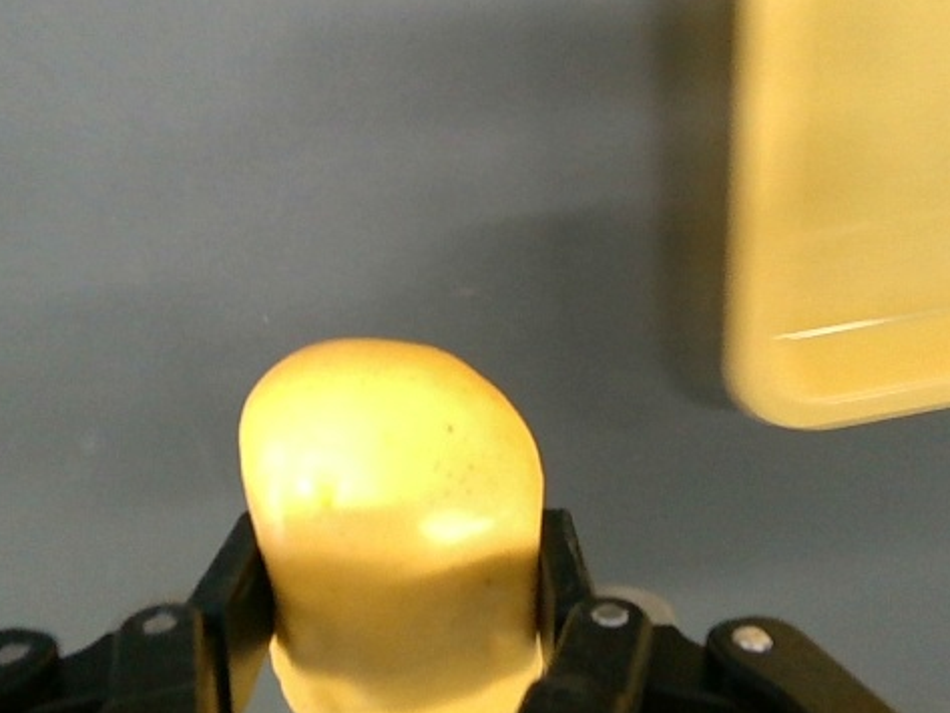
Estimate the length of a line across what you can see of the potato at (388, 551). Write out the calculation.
Physical span: about 5.1 cm
Edge pixels: (262, 551), (537, 551)
Span in pixels = 537 - 262 = 275 px
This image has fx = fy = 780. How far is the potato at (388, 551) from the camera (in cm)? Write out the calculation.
Distance from the camera = focal length * physical span / span in pixels = 780 * 5.1 / 275 = 14.5 cm
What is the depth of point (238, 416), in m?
0.301
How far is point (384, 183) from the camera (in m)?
0.265
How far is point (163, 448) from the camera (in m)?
0.305
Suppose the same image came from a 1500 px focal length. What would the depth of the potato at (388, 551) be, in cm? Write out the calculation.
Distance from the camera = focal length * physical span / span in pixels = 1500 * 5.1 / 275 = 27.8 cm
